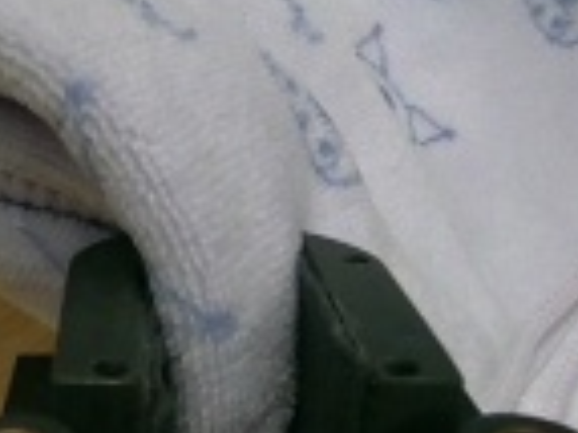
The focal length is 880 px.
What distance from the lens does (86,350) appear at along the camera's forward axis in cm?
7.8

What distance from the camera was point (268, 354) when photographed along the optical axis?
9.5 centimetres

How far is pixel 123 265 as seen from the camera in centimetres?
9.5

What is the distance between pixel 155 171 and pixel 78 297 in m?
0.015

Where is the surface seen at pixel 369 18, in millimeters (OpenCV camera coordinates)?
(14, -37, 173)

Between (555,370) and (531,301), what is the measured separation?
0.017 m

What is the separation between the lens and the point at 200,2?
123 mm

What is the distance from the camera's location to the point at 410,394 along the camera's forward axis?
0.255ft

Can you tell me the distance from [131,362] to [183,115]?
30mm

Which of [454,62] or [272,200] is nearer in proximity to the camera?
[272,200]

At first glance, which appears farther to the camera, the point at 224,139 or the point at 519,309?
the point at 519,309

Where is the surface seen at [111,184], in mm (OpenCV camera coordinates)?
(-18, -3, 89)

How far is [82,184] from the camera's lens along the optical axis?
0.105 metres

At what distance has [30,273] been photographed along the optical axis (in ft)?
0.358

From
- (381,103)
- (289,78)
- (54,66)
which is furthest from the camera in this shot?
(381,103)

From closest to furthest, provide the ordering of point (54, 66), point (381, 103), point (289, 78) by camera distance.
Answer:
point (54, 66) < point (289, 78) < point (381, 103)

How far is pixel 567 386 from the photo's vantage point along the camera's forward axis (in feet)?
0.604

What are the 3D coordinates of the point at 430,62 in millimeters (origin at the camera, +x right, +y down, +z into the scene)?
(26, -29, 178)

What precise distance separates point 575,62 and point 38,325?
141mm

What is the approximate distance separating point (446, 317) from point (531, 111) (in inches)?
2.21

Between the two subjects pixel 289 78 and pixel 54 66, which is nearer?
pixel 54 66

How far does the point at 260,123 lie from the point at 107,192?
2.5cm

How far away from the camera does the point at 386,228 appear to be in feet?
0.459
